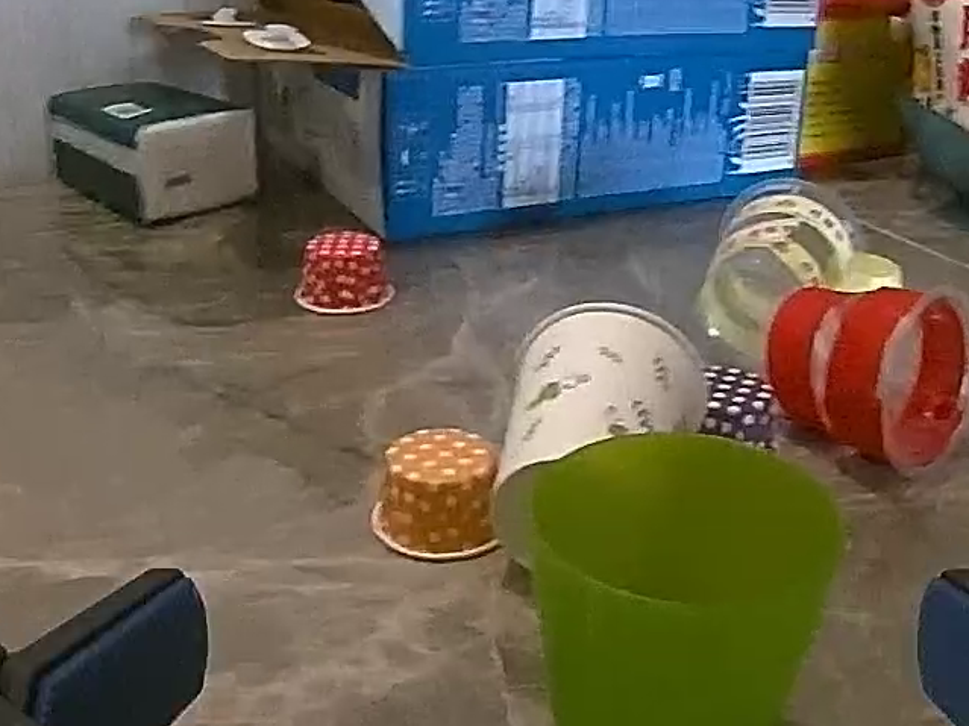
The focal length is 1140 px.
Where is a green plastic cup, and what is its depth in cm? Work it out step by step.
Position in the image: (681, 557)
Edges: (543, 635), (821, 614)
Size in the image = √((821 − 543)² + (635 − 614)²) = 279 px
Actual size ≈ 6.5 cm
Distance from the camera = focal length × actual size / size in the image = 1140 × 6.5 / 279 = 26.6 cm
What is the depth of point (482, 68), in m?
0.641
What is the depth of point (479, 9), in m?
0.623
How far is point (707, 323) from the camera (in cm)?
54.2
